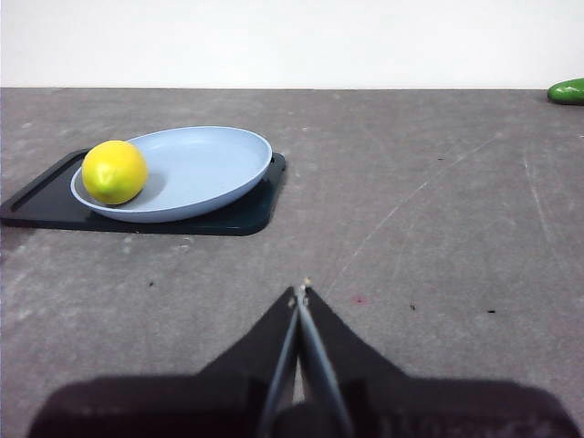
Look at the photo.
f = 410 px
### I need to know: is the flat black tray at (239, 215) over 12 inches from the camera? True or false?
true

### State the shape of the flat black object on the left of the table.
Rectangular with rounded corners

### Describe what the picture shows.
A gripper points over a worn grey tabletop with a round yellow fruit on a pale blue plate, a black tray under the plate, and part of a green object at the far right edge.

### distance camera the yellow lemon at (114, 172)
~14.6 inches

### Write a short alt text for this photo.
Yellow fruit on a pale blue plate

